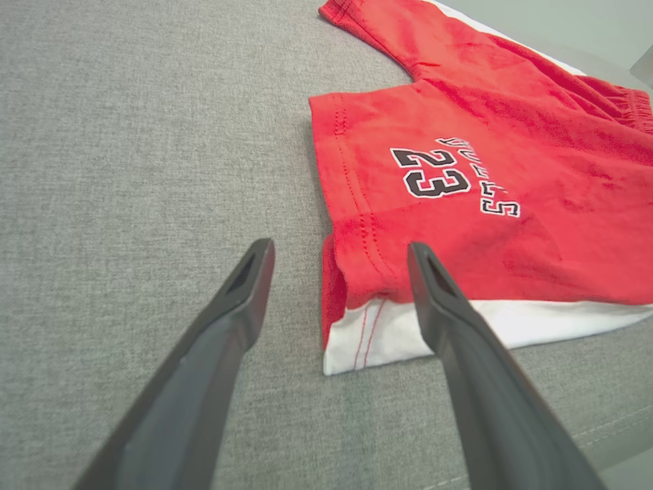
From where this photo was taken, how far away is point column 220, row 192?
Answer:
0.14 metres.
Looking at this photo, what's the depth of point column 239, row 408?
Answer:
0.11 metres.
Out of point column 392, row 95 and point column 162, row 152, which one is the farther away?
Answer:
Point column 392, row 95.
Find the distance between point column 366, row 192 and point column 162, row 152.
Answer:
0.09 metres.
please estimate depth for point column 7, row 246
Answer:
0.11 metres.
How far back from the lens is point column 237, row 32?
Answer:
0.21 metres.
How far does the camera sit from point column 366, row 192?
Answer:
0.14 metres.
